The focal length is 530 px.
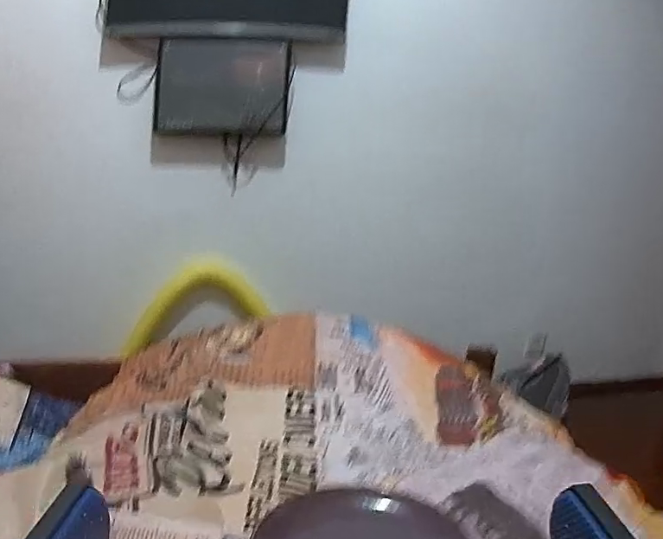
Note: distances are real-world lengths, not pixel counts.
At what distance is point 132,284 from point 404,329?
3.086ft

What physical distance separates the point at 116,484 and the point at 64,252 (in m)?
1.28

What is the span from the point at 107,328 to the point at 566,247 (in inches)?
67.06

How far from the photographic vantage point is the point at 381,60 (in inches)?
64.51

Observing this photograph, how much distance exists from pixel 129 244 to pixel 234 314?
410mm

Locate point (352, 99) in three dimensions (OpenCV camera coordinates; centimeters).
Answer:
(6.6, -54.9, 165.0)

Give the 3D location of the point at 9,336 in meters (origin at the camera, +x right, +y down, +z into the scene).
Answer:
(-1.087, 0.196, 1.548)

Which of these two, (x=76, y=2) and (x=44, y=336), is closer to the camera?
(x=76, y=2)

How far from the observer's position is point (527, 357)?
2.01m

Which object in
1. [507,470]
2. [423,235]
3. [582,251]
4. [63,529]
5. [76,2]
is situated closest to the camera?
[63,529]

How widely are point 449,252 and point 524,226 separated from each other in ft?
1.04

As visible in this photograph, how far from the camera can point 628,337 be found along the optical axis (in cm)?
213.2

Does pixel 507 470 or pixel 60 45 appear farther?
pixel 60 45

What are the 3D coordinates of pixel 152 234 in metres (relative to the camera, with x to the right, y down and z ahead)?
(-0.558, -0.120, 1.603)

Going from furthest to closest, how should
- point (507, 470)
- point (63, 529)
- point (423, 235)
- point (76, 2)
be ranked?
point (423, 235), point (76, 2), point (507, 470), point (63, 529)

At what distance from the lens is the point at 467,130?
1752 mm

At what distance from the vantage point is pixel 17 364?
1.00 meters

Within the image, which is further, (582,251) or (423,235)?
(582,251)

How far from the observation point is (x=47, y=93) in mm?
1435

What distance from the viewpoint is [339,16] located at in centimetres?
151.4

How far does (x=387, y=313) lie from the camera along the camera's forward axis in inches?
72.44

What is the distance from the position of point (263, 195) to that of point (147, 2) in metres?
0.72

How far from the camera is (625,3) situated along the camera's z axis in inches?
69.58
